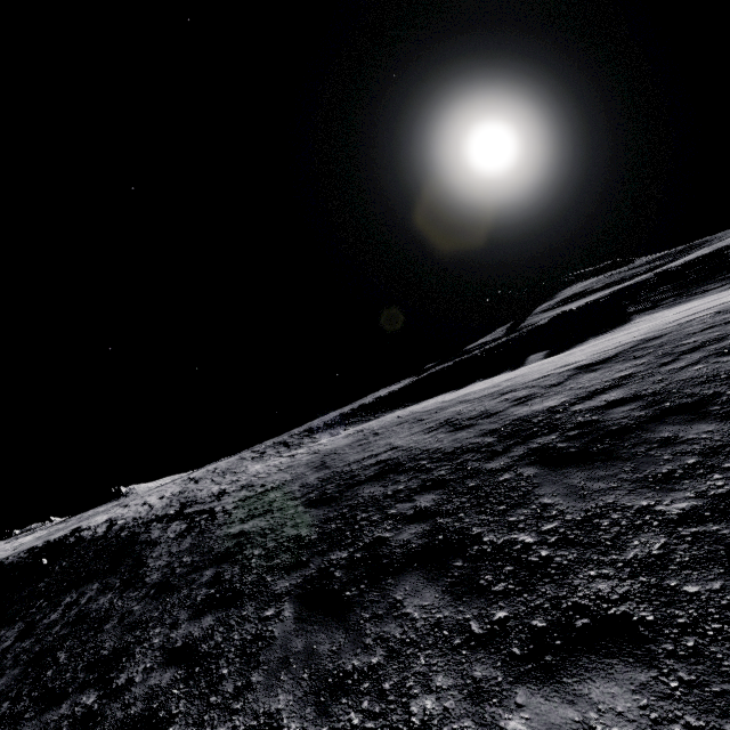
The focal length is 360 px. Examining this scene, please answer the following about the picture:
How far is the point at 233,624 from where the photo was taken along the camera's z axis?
18.0 ft

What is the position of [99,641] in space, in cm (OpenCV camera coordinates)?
(-520, 543, 716)

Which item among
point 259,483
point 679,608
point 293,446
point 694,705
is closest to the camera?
point 694,705

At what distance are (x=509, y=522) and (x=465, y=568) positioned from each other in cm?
88

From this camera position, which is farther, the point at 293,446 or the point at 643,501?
the point at 293,446

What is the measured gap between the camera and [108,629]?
24.8ft

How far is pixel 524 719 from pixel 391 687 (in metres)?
1.21

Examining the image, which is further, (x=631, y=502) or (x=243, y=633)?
(x=243, y=633)

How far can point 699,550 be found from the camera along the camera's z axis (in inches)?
121

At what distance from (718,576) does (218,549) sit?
31.2ft

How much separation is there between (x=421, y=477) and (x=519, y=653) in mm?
4593

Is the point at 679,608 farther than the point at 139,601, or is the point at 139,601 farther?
the point at 139,601

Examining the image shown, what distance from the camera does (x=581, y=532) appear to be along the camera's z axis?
156 inches

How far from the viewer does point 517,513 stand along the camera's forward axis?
4816 mm

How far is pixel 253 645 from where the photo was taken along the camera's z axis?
188 inches

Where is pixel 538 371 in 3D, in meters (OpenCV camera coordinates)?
(6.33, 0.23, 13.28)

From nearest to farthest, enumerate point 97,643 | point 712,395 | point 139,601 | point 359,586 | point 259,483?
point 359,586, point 712,395, point 97,643, point 139,601, point 259,483

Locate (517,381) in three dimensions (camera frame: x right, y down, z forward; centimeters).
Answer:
(546, 59, 1308)

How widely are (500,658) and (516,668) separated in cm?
17

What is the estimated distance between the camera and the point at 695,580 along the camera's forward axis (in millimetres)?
2863

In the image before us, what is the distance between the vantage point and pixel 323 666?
12.6 ft

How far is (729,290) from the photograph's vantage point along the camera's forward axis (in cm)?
1772

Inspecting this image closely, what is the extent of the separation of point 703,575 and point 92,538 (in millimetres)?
22172
